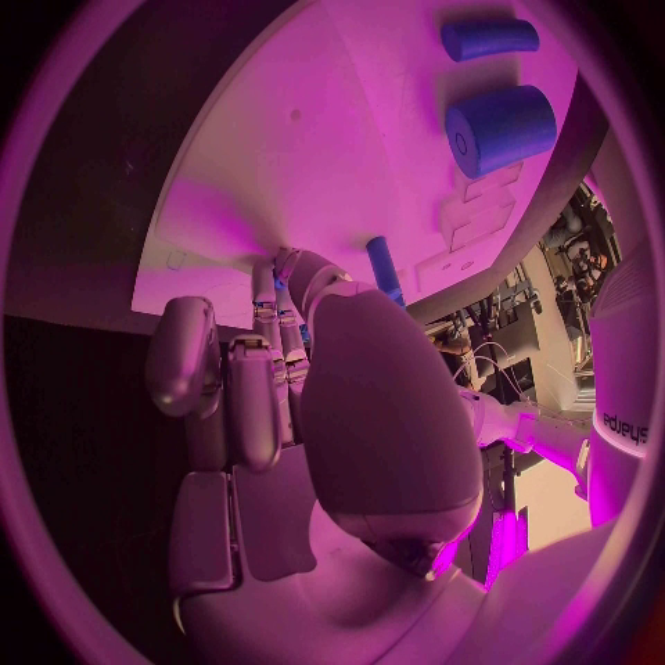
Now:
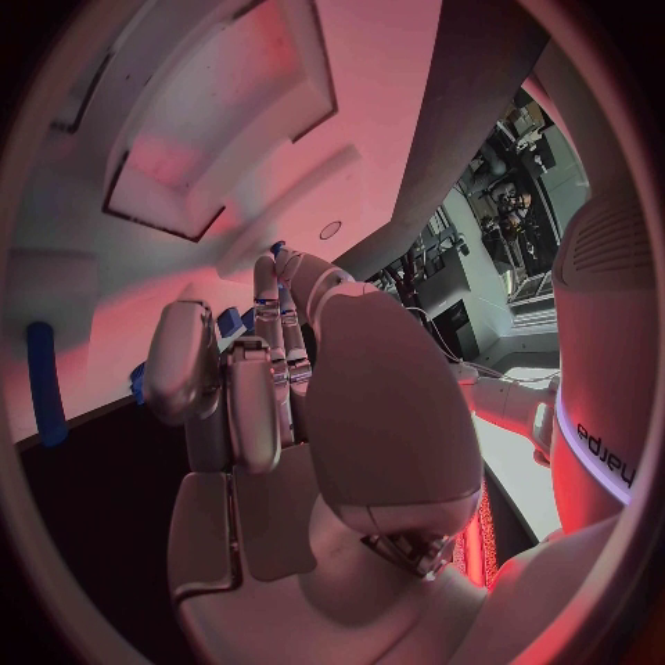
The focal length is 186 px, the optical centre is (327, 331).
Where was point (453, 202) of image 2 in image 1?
[531, 258]
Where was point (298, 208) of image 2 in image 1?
[465, 251]
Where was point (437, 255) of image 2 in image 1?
[511, 307]
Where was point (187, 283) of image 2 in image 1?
[404, 268]
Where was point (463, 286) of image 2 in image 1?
[533, 343]
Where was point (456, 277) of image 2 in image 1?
[527, 333]
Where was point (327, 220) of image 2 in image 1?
[468, 260]
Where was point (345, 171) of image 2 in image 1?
[487, 239]
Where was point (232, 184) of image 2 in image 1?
[468, 239]
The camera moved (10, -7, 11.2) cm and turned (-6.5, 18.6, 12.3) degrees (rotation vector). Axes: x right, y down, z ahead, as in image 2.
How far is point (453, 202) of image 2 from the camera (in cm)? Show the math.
Same point in image 1: (531, 258)
Lens distortion: too large to triangulate
Depth ≈ 227.8 cm
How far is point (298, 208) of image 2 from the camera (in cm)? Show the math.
Same point in image 1: (465, 251)
Lens distortion: too large to triangulate
Depth ≈ 10.5 cm
